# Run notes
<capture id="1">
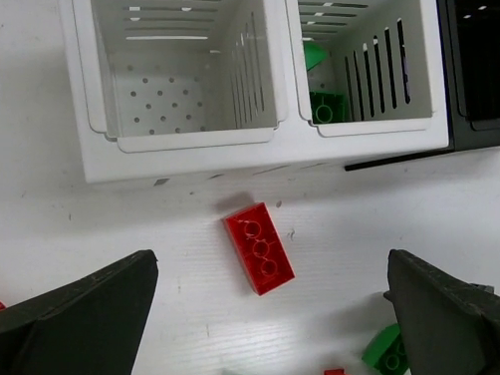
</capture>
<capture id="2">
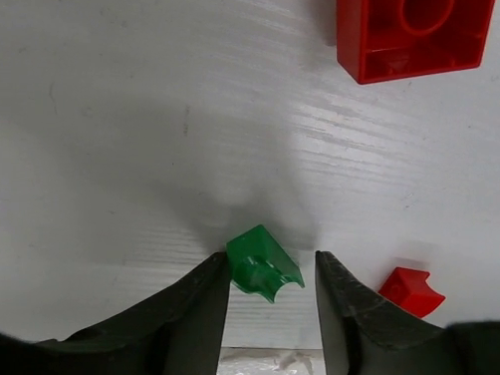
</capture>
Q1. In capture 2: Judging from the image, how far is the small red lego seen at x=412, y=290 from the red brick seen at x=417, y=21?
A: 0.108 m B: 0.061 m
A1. A

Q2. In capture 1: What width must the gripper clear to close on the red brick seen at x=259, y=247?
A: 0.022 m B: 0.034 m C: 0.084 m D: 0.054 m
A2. B

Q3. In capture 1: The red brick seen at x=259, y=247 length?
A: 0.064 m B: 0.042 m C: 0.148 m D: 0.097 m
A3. A

